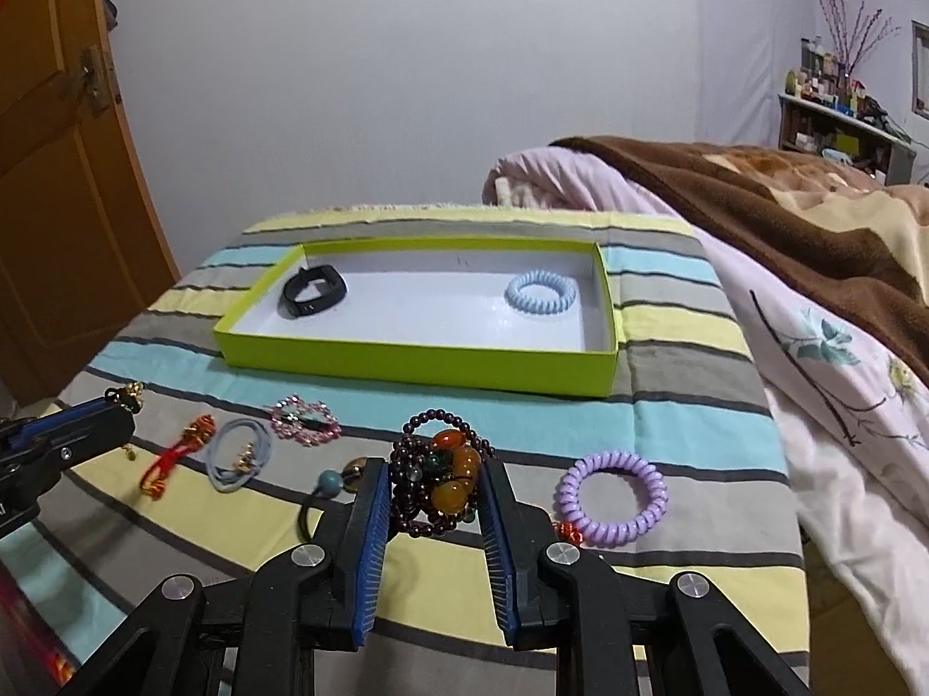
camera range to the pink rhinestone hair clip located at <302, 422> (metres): 0.256
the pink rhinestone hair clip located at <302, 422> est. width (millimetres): 25
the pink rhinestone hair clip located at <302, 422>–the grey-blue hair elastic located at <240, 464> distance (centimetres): 4.7
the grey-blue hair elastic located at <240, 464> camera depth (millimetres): 234
